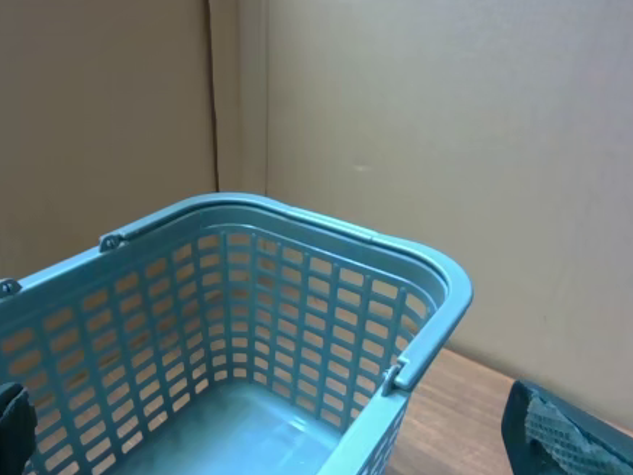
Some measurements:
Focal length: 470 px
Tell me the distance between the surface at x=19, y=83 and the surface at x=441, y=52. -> Just about 48.9cm.
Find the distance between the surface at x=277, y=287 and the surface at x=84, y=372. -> Approximately 21.4cm.
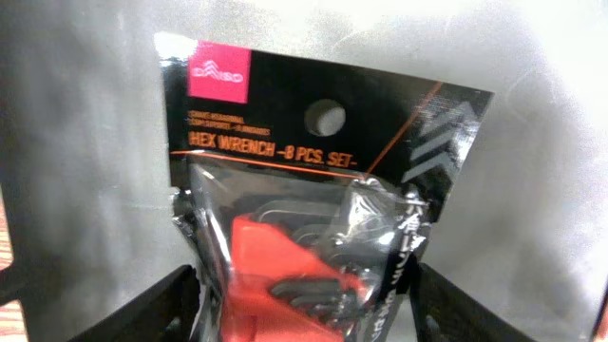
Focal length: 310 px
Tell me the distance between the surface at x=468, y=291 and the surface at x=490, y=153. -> Just about 4.5cm.
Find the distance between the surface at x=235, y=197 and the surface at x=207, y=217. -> Approximately 0.8cm.
